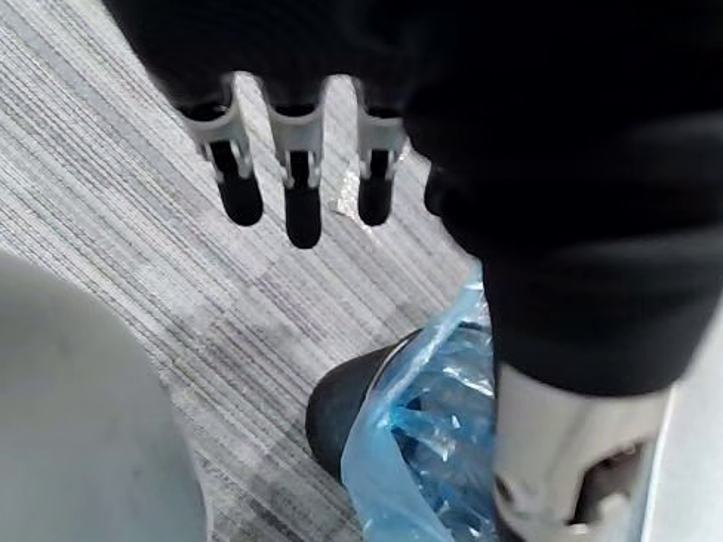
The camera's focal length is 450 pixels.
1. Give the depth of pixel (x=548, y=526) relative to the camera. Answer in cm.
9.4 centimetres, roughly.
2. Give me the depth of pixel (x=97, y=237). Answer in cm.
It's about 54.0 centimetres away.
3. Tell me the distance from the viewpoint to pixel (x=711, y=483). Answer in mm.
It's roughly 379 millimetres from the lens.
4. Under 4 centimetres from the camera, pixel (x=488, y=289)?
no
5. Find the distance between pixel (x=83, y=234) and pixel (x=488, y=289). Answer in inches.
It's about 23.0 inches.
